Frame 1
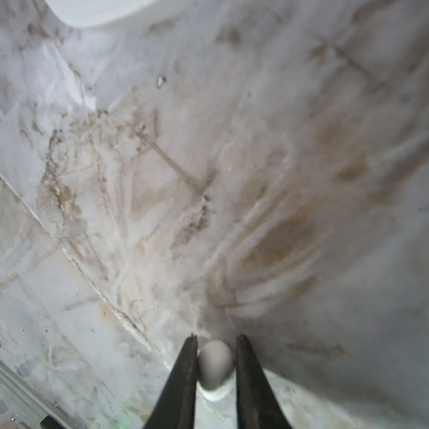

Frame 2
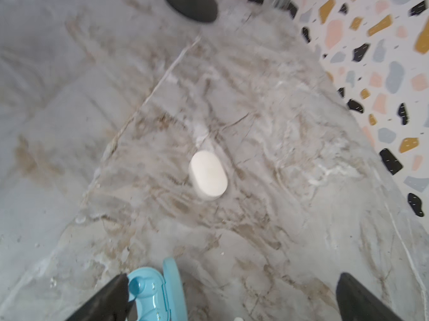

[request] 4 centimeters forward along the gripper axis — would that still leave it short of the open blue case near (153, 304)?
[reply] yes
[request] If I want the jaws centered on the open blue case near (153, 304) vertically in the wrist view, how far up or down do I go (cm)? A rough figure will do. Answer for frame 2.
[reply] Target offset 10 centimeters down.
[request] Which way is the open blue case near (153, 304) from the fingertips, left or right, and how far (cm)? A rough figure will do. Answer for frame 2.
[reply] 7 centimeters left, approximately.
